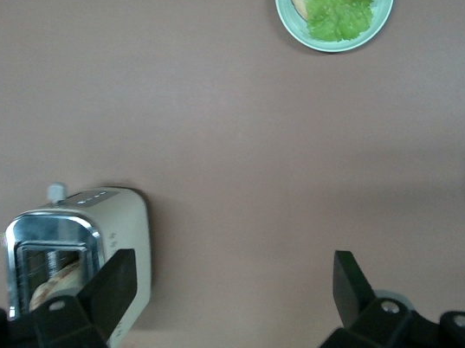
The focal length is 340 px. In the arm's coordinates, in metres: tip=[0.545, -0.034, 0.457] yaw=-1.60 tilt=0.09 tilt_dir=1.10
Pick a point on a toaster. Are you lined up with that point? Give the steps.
Toaster: at (63, 240)
Going straight down, the gripper lands at: (270, 165)
Error right in the image ≈ -0.295 m
Error up in the image ≈ -0.087 m
Image right, in the arm's axes = (cos(yaw), sin(yaw)) = (cos(-1.60), sin(-1.60)) = (-0.029, -1.000)
Image up, in the arm's axes = (-sin(yaw), cos(yaw)) = (1.000, -0.029)
Move = error right * image right + error up * image up = -0.295 * (-0.029, -1.000) + (-0.087) * (1.000, -0.029) = (-0.078, 0.298) m
New position = tip + move = (0.545, -0.034) + (-0.078, 0.298) = (0.467, 0.264) m
Length of the move = sqrt((-0.078)^2 + 0.298^2) = 0.308 m
Lined up (within 0.02 m)? 0.308 >= 0.02, so no
